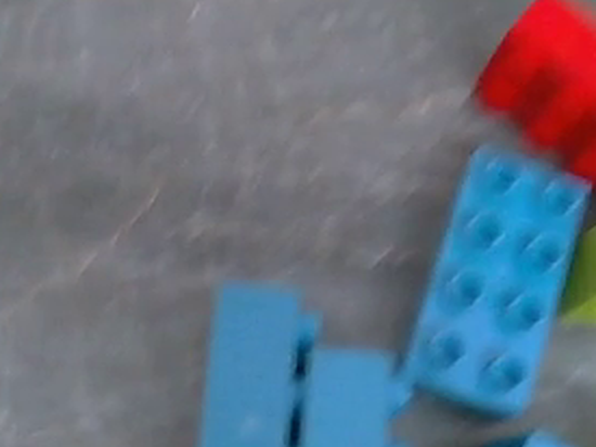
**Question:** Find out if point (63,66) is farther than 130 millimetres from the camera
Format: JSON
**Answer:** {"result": true}

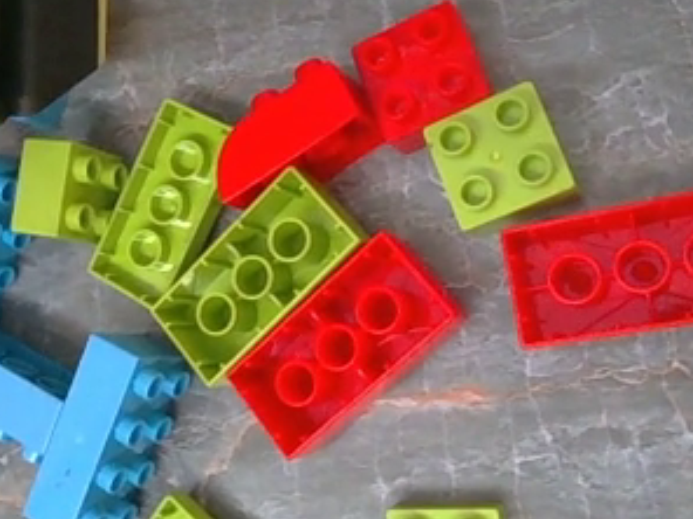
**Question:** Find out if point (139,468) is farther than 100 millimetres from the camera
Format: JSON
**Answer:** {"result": true}

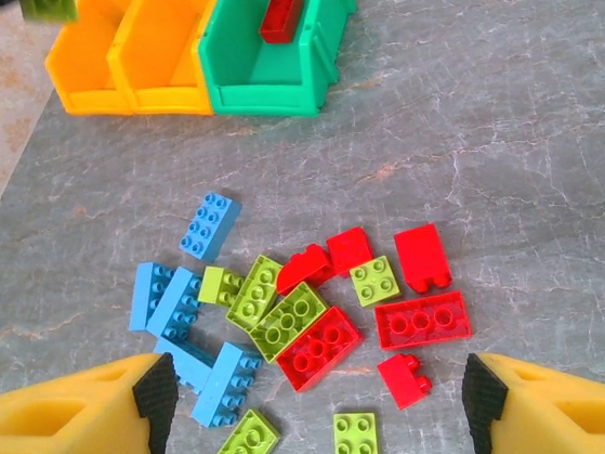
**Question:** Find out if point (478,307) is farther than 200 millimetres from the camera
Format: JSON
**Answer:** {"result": true}

